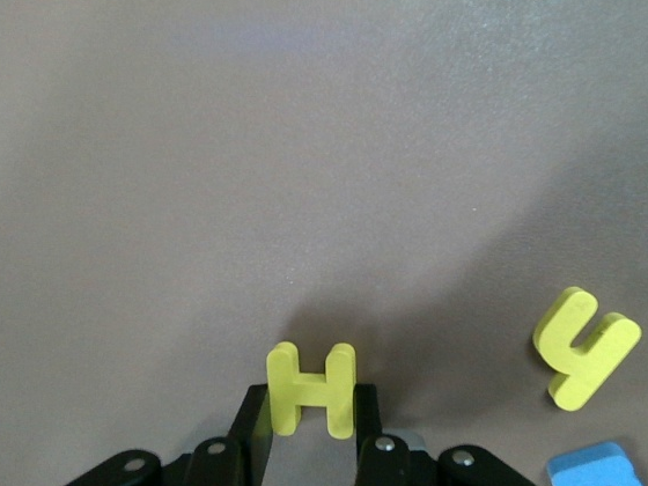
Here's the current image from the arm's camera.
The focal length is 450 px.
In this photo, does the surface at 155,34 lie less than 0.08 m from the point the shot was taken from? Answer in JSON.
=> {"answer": false}
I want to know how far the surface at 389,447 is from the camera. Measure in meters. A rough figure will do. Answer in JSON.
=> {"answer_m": 0.11}
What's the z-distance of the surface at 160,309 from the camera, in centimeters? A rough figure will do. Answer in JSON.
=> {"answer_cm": 17}
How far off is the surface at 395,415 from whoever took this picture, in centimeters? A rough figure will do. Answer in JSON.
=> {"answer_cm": 15}
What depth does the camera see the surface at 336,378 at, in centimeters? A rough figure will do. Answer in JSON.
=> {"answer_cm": 14}
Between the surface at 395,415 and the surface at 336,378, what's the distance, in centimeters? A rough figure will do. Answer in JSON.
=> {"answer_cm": 3}
